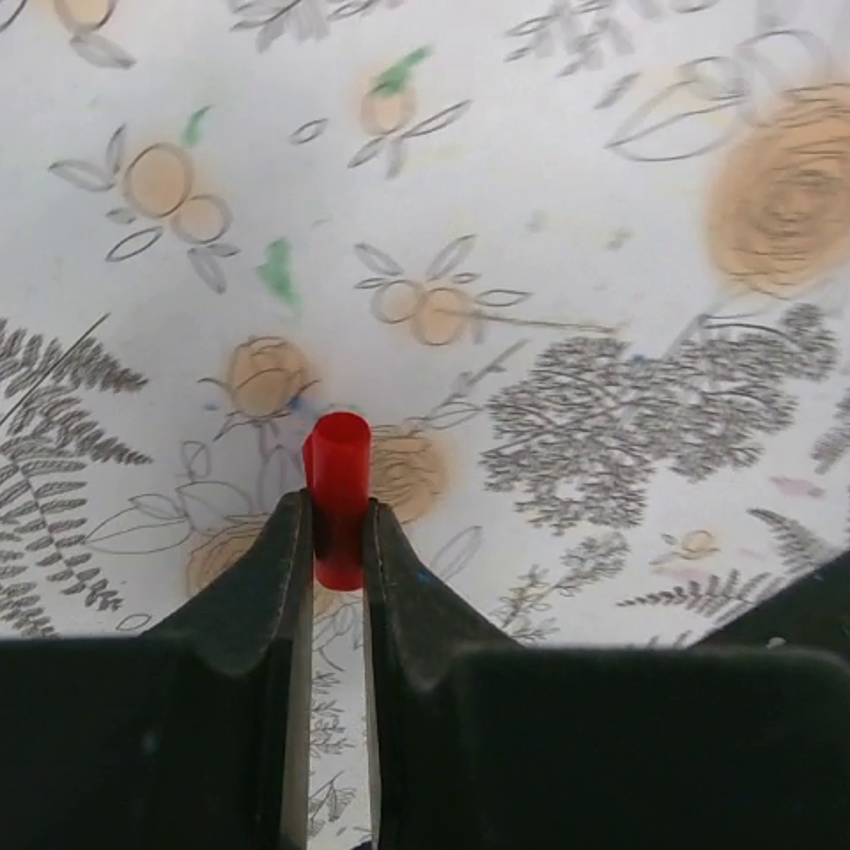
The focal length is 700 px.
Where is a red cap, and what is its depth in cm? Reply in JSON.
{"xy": [339, 468], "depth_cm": 12.8}
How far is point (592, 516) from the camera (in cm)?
17.8
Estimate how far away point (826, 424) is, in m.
0.172
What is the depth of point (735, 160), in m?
0.135
